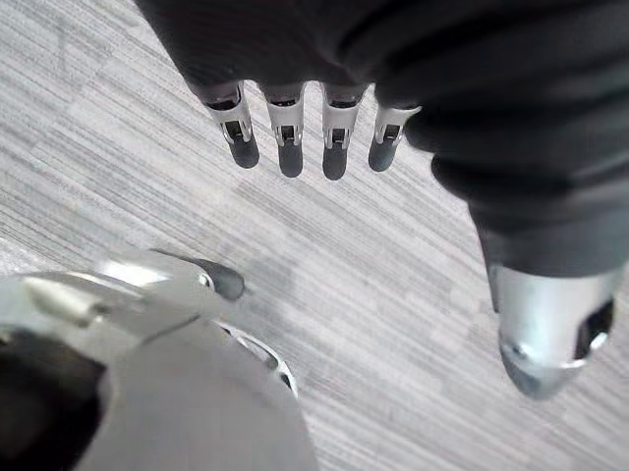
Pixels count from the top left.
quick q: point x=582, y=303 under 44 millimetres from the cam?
No.

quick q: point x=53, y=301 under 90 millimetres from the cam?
No.

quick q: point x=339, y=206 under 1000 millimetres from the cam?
Yes.

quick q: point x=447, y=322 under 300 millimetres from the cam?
No.

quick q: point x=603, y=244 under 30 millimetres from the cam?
No.

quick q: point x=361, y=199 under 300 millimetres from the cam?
No.

